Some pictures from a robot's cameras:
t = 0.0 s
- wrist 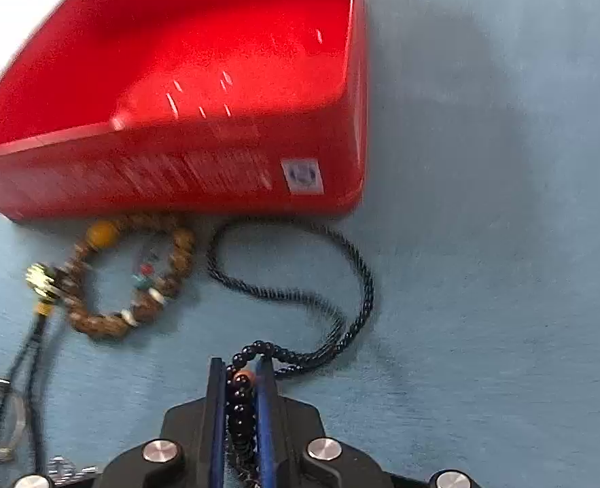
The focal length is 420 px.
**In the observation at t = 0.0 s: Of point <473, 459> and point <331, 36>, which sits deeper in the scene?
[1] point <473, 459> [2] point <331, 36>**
2

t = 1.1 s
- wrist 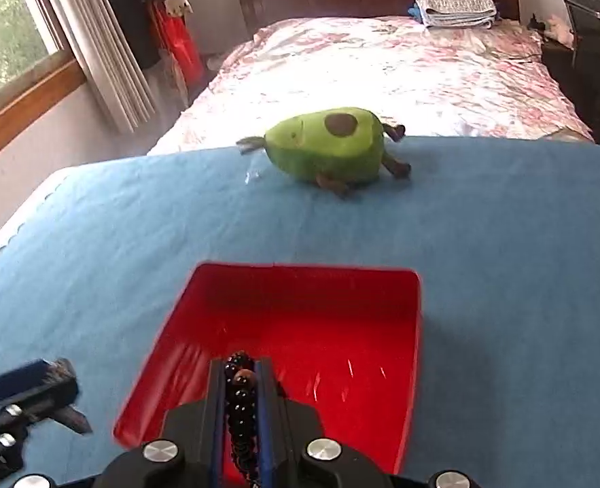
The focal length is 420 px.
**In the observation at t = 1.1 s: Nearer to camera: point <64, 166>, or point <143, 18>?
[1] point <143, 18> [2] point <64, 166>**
2

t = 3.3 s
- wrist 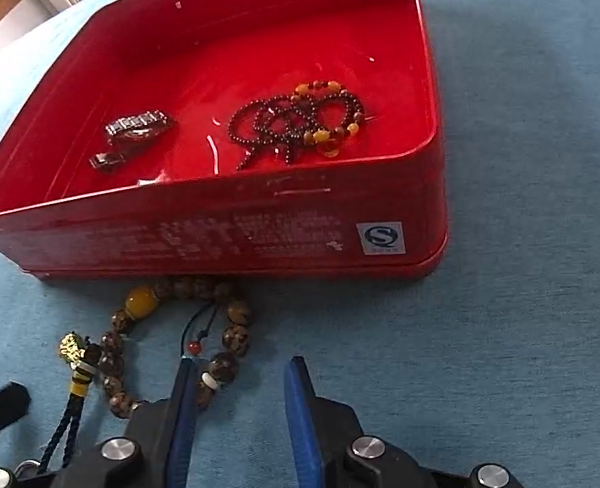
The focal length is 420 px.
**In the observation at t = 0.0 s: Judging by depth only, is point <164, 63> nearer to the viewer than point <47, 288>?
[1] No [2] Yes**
1

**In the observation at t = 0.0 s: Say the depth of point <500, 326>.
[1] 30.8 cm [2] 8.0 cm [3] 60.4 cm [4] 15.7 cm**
4

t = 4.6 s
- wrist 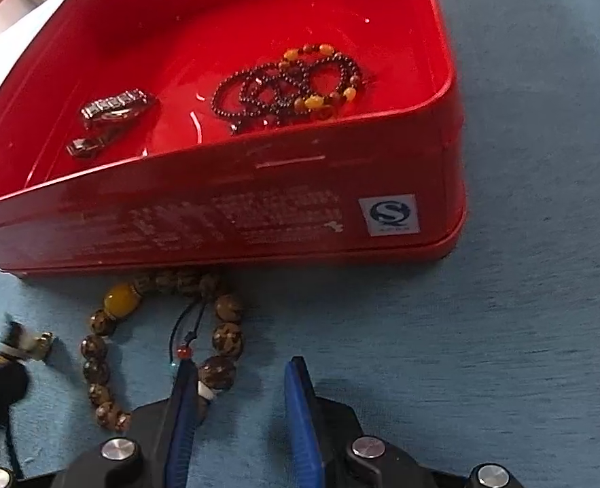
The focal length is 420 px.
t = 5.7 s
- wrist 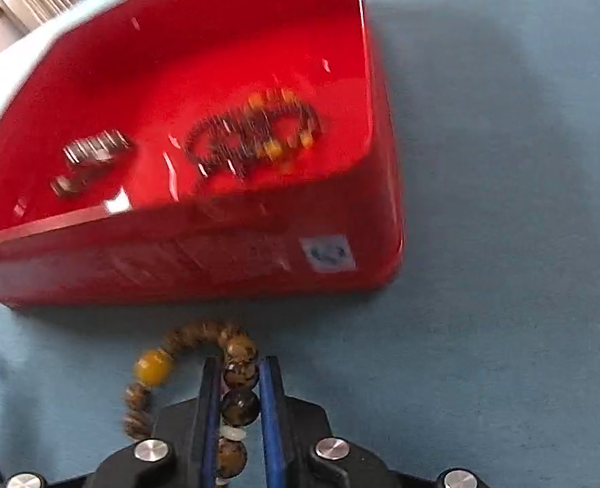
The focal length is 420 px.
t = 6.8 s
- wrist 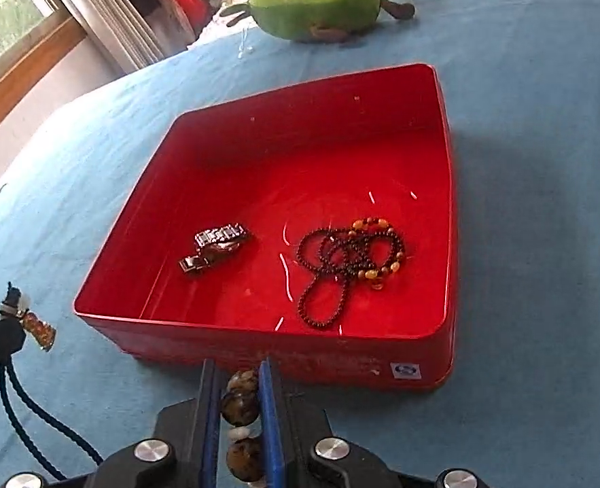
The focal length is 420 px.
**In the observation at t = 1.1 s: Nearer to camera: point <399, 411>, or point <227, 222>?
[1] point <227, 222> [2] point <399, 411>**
2

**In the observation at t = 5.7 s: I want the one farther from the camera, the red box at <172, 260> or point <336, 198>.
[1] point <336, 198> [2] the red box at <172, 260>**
2

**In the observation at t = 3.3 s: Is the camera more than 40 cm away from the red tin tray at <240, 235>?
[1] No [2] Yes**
1

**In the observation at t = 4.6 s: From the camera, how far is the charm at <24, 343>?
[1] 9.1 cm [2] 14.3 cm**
2

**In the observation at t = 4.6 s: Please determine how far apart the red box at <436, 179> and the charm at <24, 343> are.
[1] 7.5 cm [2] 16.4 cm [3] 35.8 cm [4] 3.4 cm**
2

